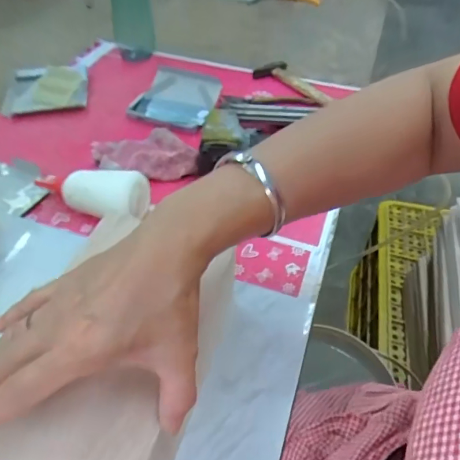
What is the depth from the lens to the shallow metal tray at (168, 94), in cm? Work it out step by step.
Edge pixels: (129, 104), (204, 121)
Real size across the view ~ 12.7 cm
Apparent size = sqrt((204 - 129)**2 + (121 - 104)**2) = 77 px
Focal length ~ 430 px
Distance from the camera = focal length * real size / apparent size = 430 * 12.7 / 77 = 70.9 cm
